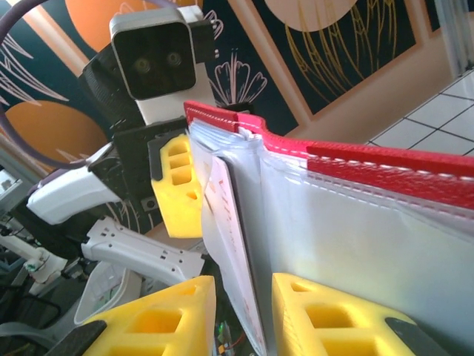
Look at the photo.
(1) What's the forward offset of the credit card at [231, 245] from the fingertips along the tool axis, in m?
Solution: 0.015 m.
